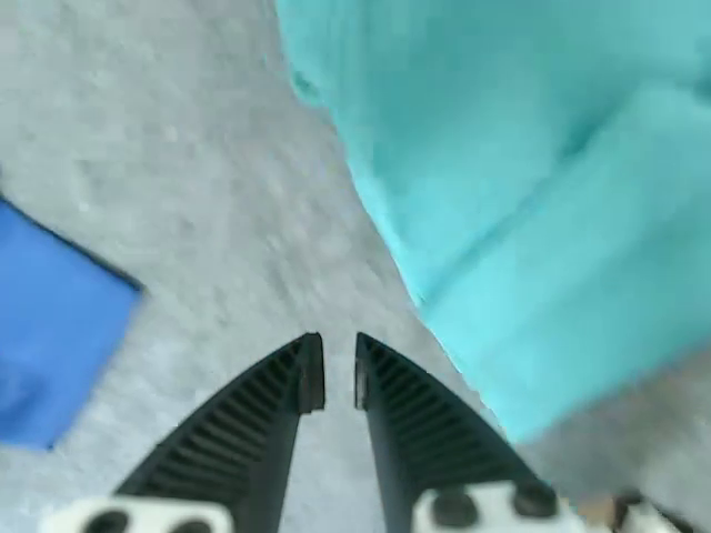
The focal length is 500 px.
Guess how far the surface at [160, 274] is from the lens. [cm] ~22.0 cm
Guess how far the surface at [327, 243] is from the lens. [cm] ~21.1 cm
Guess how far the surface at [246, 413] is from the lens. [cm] ~9.8 cm
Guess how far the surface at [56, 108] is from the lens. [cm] ~19.7 cm
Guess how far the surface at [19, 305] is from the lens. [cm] ~22.4 cm
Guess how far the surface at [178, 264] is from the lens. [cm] ~21.8 cm
